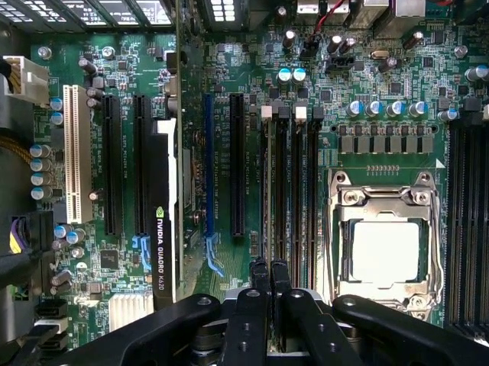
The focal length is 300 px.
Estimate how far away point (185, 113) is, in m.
0.133
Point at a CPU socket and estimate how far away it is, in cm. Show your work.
Pixel: (383, 258)
Opposite edges: (326, 245), (440, 246)
Size in the image = √((440 − 326)² + (246 − 245)²) = 114 px
Real size ≈ 7.5 cm
Depth = focal length × real size / size in the image = 300 × 7.5 / 114 = 19.7 cm
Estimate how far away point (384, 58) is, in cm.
19.3
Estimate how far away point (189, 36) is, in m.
0.143
